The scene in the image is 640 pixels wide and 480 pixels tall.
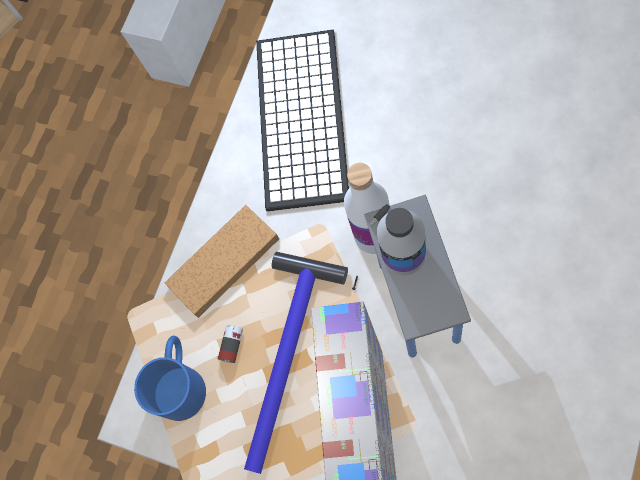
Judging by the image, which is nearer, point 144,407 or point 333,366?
point 333,366

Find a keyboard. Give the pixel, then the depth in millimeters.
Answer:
(301, 121), 1228 millimeters

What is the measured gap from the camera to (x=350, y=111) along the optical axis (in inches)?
48.69

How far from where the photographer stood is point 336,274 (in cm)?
112.7

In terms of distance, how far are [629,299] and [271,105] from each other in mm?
610

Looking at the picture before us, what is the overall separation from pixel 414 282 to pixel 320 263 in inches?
8.88

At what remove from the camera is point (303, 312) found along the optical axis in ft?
3.684

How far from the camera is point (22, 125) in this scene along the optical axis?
2345mm

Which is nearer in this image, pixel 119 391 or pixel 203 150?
pixel 119 391

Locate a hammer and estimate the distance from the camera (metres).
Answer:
[288,345], 1.105 metres

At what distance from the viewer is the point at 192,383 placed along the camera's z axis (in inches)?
41.92

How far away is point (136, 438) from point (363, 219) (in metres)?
0.459

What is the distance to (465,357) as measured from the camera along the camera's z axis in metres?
1.089

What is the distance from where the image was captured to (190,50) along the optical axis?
2246 mm

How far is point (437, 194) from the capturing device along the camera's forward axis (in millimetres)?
1172

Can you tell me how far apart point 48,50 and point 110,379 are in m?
1.065

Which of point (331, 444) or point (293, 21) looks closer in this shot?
point (331, 444)

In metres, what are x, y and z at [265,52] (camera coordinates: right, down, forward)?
(-0.089, -0.308, 1.278)

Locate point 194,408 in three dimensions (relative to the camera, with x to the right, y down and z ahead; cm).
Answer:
(-17.7, 23.7, 109.6)
